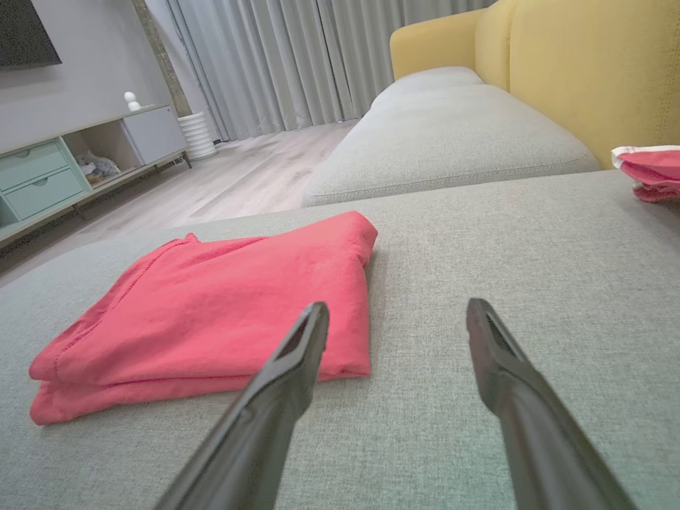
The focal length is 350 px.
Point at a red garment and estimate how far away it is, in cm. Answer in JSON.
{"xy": [214, 305], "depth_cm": 22.1}
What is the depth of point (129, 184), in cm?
272.3
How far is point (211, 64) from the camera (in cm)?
336.3
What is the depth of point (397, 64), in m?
2.70
